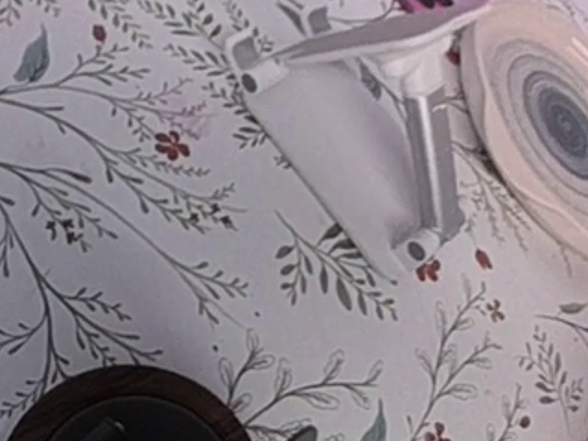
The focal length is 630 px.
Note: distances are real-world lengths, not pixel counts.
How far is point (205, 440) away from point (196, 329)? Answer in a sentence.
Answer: Between point (205, 440) and point (196, 329), the distance is 4.3 cm.
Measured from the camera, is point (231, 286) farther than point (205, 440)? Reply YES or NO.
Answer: YES
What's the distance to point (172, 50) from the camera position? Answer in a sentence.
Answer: The distance between the lens and point (172, 50) is 27.5 cm.
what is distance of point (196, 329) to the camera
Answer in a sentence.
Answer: Measured from the camera, point (196, 329) is 22.6 cm away.
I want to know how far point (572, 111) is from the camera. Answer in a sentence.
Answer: The distance from the camera to point (572, 111) is 39.4 cm.
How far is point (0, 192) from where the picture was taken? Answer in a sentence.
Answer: The depth of point (0, 192) is 21.3 cm.
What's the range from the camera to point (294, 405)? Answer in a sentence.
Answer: The depth at point (294, 405) is 23.1 cm.
